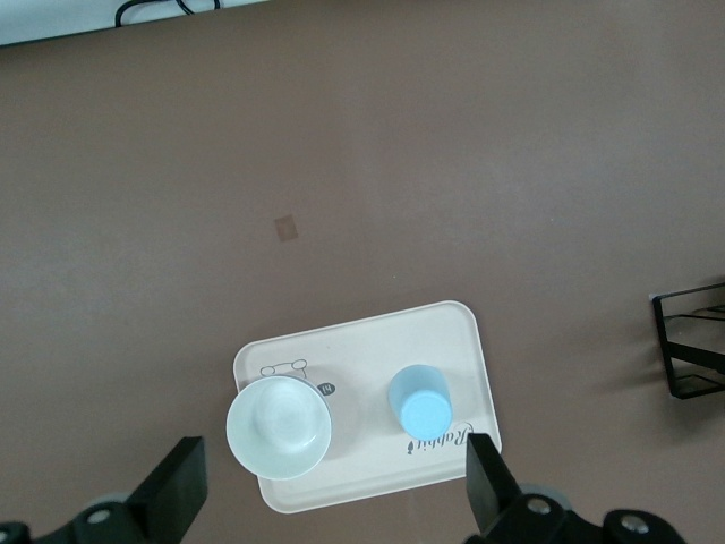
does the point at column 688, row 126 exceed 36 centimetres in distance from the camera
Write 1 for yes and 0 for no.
1
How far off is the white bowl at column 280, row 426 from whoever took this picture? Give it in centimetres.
Roughly 53.3 centimetres
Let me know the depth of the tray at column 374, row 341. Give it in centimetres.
Roughly 54.7 centimetres
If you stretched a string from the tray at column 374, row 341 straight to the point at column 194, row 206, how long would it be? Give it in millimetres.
Roughly 280 millimetres
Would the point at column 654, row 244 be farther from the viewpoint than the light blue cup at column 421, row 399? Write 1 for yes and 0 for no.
1
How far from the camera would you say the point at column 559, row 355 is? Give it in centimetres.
Roughly 54.7 centimetres
